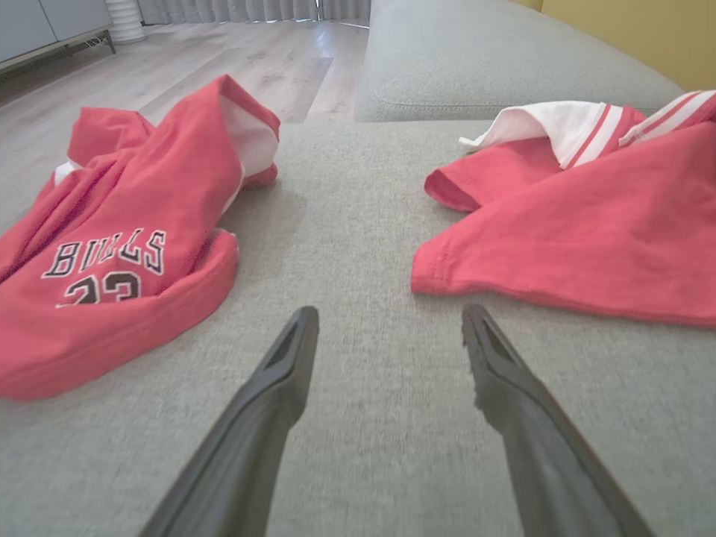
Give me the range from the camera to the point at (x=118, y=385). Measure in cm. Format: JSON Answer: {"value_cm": 16.9}
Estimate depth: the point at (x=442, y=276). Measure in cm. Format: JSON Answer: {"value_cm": 17.7}
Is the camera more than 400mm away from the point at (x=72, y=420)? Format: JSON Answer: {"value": false}
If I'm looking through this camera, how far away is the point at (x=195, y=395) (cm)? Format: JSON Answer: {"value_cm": 16.2}
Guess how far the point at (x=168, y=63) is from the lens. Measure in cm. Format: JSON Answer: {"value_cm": 221.8}
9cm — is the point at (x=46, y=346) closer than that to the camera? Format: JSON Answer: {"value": false}
